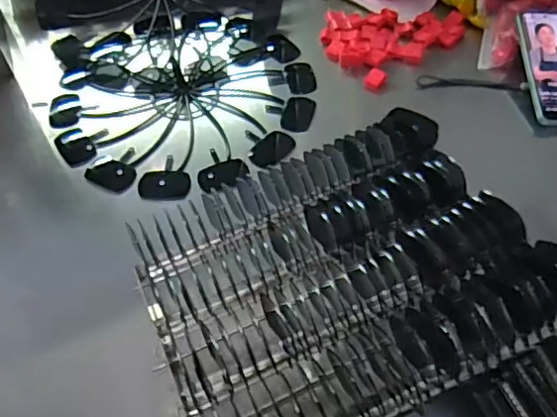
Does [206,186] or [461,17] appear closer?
[206,186]

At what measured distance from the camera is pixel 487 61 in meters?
0.751

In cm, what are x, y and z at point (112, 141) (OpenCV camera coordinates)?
(-20.1, -8.2, 71.1)

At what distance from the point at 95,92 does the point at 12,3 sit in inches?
11.67

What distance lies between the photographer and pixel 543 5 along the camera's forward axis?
2.494 feet

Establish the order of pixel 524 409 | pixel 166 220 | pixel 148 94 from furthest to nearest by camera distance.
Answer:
pixel 524 409 → pixel 148 94 → pixel 166 220

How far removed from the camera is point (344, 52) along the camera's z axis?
76.0 centimetres

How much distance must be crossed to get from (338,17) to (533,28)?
0.260m

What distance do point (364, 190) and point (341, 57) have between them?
10.64 inches

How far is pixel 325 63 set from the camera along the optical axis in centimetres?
77.7

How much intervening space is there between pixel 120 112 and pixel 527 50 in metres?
0.520

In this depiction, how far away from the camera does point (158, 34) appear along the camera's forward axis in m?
0.820

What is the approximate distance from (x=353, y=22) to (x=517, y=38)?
0.724ft

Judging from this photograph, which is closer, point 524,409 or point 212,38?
point 212,38

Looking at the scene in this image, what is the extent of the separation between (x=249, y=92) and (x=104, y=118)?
18.4cm

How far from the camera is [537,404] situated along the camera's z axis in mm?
1051

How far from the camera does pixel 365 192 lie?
0.564m

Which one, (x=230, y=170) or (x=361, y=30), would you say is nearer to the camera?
(x=230, y=170)

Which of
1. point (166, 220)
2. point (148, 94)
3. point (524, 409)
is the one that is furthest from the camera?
point (524, 409)

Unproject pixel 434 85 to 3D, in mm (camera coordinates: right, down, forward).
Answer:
(206, -162, 755)

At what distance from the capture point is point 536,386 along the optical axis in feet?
3.432

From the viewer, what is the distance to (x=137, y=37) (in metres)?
0.817

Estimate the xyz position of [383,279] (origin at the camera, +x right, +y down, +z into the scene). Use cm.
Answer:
(10.2, 6.9, 56.6)
